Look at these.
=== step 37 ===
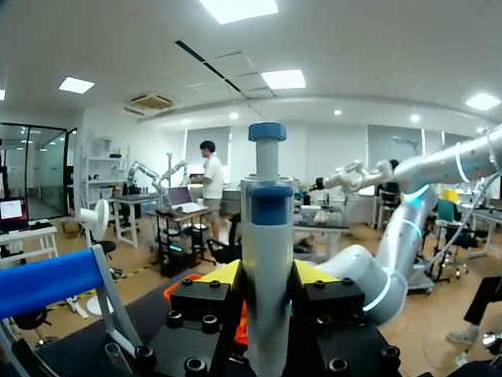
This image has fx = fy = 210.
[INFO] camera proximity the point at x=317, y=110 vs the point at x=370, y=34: The point at x=370, y=34.
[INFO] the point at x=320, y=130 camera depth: 15.6 feet.
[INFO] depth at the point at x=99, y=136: 12.1 feet.
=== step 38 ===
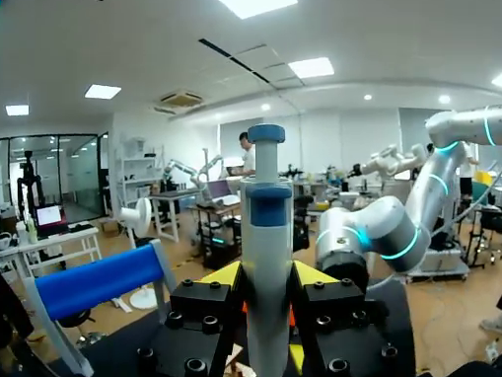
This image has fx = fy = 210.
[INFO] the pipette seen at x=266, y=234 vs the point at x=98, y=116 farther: The point at x=98, y=116.
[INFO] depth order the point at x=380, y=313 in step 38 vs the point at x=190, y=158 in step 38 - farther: The point at x=190, y=158 in step 38.
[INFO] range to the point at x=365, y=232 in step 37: 12.5 feet.
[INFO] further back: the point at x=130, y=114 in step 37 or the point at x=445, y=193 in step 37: The point at x=130, y=114 in step 37.
